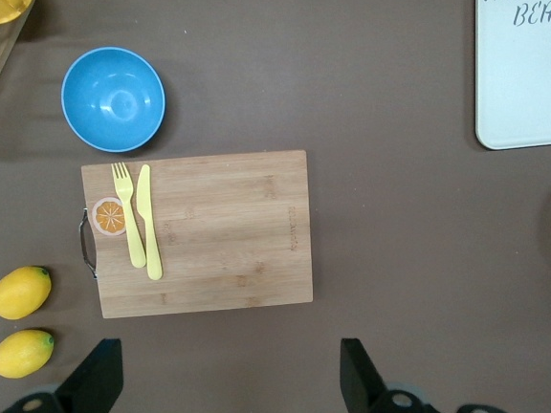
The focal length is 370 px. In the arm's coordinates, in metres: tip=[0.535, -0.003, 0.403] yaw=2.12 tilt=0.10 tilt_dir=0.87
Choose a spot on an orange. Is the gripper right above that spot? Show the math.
Orange: pixel (106, 214)
Spot straight below the gripper: (240, 200)
Offset right in the picture ≈ -0.197 m
Offset up in the picture ≈ -0.015 m
Picture right, in the arm's axes = (cos(yaw), sin(yaw)) = (cos(2.12), sin(2.12)) = (-0.522, 0.853)
Picture up, in the arm's axes = (-sin(yaw), cos(yaw)) = (-0.853, -0.522)
Move = offset right × picture right + offset up × picture up = -0.197 × (-0.522, 0.853) + (-0.015) × (-0.853, -0.522) = (0.116, -0.160) m
Target = tip + move = (0.535, -0.003) + (0.116, -0.160) = (0.651, -0.163) m
Distance to move = √(0.116² + (-0.160)²) = 0.198 m
Lined up (within 0.02 m)? 0.198 ≥ 0.02, so no
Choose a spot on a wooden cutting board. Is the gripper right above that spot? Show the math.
Wooden cutting board: pixel (231, 212)
Spot straight below the gripper: (240, 200)
Offset right in the picture ≈ -0.013 m
Offset up in the picture ≈ -0.018 m
Picture right, in the arm's axes = (cos(yaw), sin(yaw)) = (cos(2.12), sin(2.12)) = (-0.522, 0.853)
Picture up, in the arm's axes = (-sin(yaw), cos(yaw)) = (-0.853, -0.522)
Move = offset right × picture right + offset up × picture up = -0.013 × (-0.522, 0.853) + (-0.018) × (-0.853, -0.522) = (0.022, -0.002) m
Target = tip + move = (0.535, -0.003) + (0.022, -0.002) = (0.557, -0.005) m
Distance to move = √(0.022² + (-0.002)²) = 0.022 m
Lined up (within 0.02 m)? 0.022 ≥ 0.02, so no
